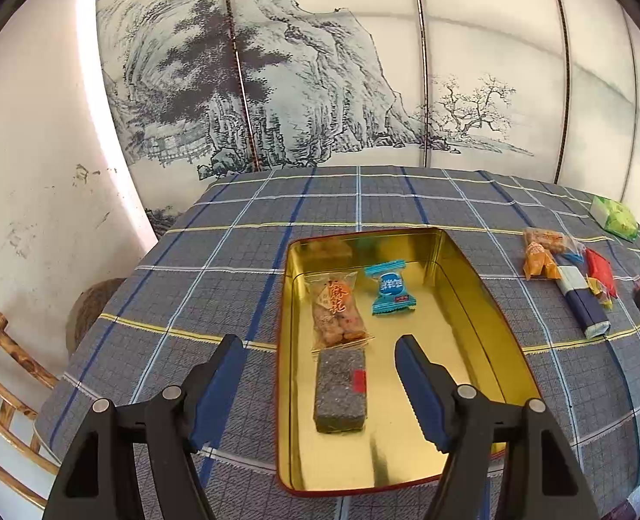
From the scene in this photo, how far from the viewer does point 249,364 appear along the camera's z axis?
0.22 m

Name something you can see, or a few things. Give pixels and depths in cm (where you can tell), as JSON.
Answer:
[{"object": "grey speckled bar", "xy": [341, 385], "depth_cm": 17.1}, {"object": "blue-wrapped snack", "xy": [390, 288], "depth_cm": 24.8}, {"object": "wooden chair", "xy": [6, 391]}]

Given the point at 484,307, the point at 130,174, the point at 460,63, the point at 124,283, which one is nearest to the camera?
the point at 484,307

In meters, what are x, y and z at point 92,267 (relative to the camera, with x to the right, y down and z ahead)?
(-0.794, 0.017, 0.675)

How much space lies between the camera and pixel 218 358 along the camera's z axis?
90mm

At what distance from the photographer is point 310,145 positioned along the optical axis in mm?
700

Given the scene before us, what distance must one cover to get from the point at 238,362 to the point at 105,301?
33.86 inches

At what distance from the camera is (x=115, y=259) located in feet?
2.57

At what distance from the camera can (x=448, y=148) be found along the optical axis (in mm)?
659

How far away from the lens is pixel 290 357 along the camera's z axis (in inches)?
8.47

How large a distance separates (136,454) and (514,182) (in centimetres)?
83.4

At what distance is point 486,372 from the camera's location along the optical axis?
0.18 metres

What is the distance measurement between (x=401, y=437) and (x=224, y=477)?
0.445 ft

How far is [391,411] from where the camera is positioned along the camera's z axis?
176 millimetres

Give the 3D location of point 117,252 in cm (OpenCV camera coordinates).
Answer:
(-76.4, -3.8, 79.1)

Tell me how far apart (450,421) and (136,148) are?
99.9cm

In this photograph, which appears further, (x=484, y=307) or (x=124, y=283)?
(x=124, y=283)

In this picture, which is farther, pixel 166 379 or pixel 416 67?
pixel 416 67
